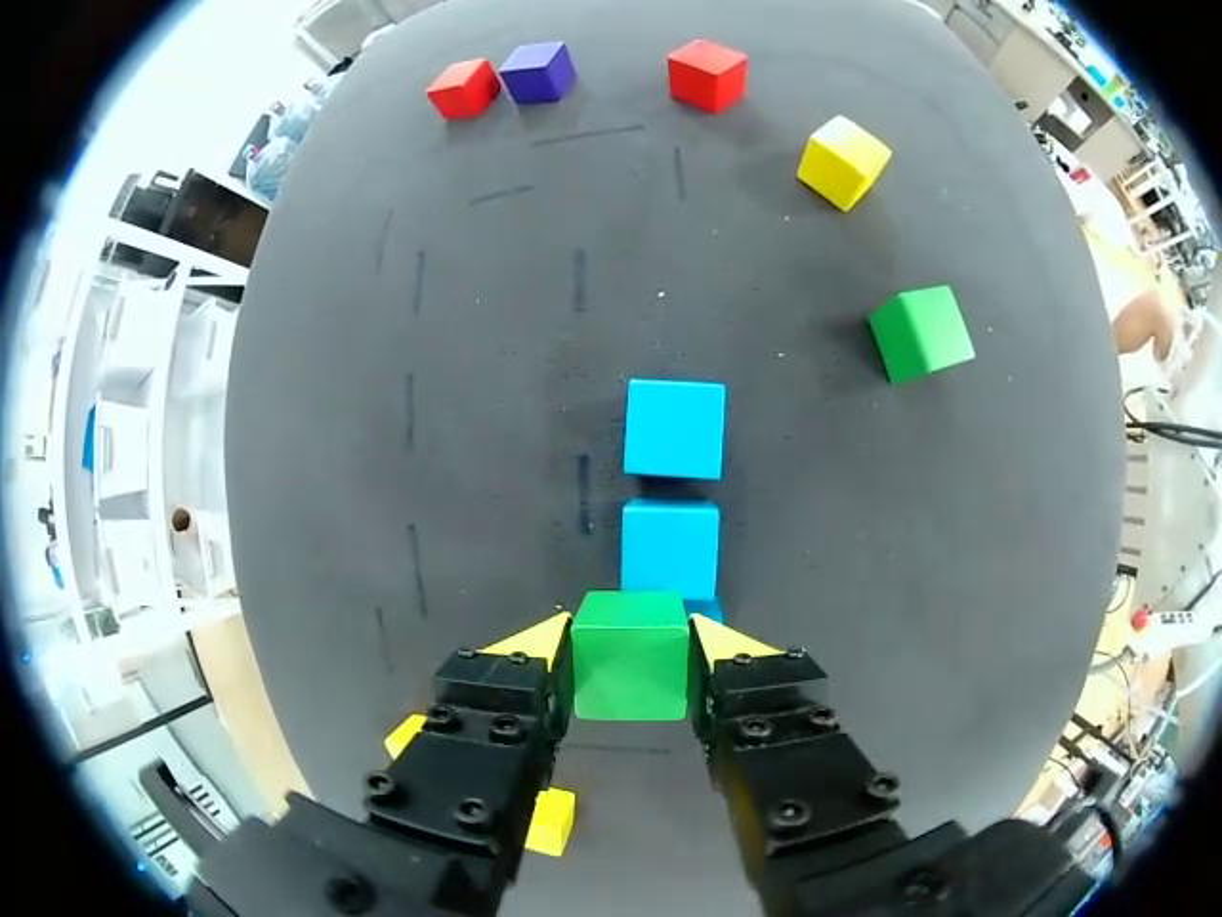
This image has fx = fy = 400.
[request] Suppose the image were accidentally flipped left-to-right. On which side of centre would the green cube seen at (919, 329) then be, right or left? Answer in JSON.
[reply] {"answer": "left"}
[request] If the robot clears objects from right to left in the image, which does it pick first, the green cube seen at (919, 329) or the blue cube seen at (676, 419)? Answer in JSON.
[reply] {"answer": "the green cube"}
